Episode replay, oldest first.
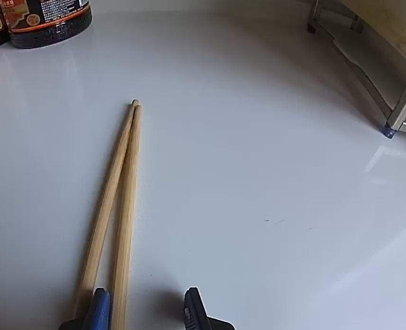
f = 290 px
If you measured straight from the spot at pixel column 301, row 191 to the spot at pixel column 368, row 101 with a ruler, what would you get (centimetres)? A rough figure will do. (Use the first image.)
17 centimeters

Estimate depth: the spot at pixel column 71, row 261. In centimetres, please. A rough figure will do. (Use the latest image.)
12 centimeters

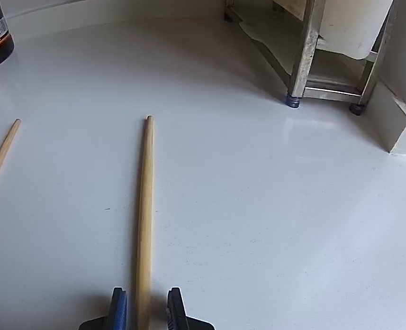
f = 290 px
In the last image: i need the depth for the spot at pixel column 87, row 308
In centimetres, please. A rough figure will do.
11 centimeters

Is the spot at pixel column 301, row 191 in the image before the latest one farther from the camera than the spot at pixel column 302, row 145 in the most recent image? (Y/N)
N

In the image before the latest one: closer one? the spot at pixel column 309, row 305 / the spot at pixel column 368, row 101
The spot at pixel column 309, row 305

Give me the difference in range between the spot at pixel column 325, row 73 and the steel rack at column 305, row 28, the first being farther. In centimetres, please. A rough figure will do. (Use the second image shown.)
5 centimeters

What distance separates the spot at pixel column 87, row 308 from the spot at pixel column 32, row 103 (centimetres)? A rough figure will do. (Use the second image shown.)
19 centimeters

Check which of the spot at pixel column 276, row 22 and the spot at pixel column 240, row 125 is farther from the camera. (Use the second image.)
The spot at pixel column 276, row 22

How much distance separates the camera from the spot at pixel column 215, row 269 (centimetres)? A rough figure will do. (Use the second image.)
13 centimeters

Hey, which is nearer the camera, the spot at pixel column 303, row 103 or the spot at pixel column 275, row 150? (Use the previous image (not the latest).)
The spot at pixel column 275, row 150

